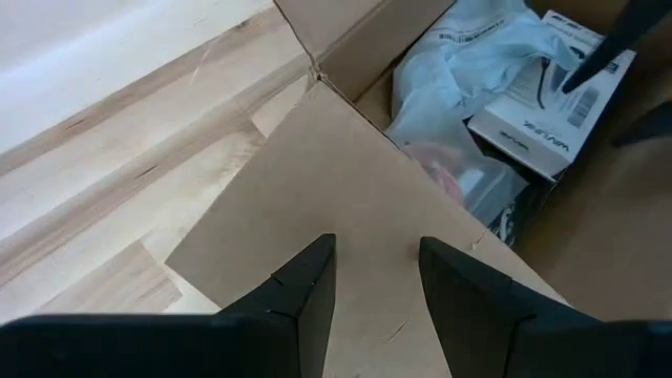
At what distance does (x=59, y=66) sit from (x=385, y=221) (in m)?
0.229

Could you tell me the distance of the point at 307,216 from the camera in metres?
0.124

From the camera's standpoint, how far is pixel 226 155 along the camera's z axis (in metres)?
0.227

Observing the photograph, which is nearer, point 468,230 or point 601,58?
point 468,230

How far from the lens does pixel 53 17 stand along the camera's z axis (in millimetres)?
215

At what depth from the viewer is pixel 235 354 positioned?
4.0 cm

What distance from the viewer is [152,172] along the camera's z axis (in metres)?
0.213

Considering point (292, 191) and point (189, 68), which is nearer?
point (292, 191)

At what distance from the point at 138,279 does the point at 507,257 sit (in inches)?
7.77

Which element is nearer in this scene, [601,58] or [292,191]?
[292,191]

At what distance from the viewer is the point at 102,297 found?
193 millimetres

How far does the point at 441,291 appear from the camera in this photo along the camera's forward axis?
8.4cm

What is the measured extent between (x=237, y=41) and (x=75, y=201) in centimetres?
14.9

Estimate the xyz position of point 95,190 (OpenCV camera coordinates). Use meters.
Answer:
(-0.147, -0.001, 0.203)

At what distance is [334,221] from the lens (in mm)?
124

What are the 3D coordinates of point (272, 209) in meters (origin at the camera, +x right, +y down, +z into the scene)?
(-0.024, 0.006, 0.124)

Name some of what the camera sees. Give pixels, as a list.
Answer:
- white carton [551,110]
- pale plastic pouch [461,63]

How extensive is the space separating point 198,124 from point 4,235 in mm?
122
